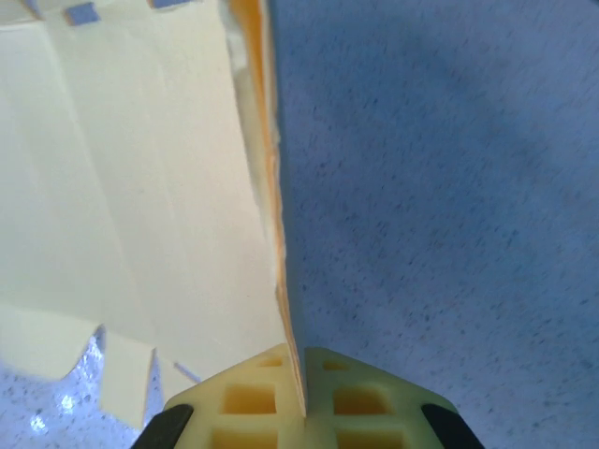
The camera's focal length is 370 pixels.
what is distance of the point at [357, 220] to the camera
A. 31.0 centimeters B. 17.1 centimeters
A

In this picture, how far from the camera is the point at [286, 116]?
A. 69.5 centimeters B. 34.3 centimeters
B

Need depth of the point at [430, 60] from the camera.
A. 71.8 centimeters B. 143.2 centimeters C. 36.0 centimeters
C

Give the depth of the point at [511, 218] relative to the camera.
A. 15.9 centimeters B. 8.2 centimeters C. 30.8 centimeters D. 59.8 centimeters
C

